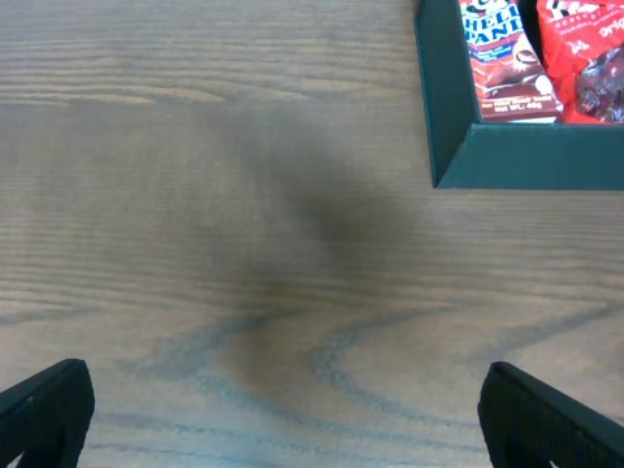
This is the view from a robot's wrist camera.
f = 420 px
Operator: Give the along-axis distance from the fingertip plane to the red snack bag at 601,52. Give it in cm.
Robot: Roughly 27.2 cm.
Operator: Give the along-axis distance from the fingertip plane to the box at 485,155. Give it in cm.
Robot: Roughly 19.8 cm.
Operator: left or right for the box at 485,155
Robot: Right.
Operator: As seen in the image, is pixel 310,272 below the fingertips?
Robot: No.
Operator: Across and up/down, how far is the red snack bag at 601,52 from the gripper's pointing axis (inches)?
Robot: Right: 9.4 in; up: 2.2 in.
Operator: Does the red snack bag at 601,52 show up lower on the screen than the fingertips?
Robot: No.
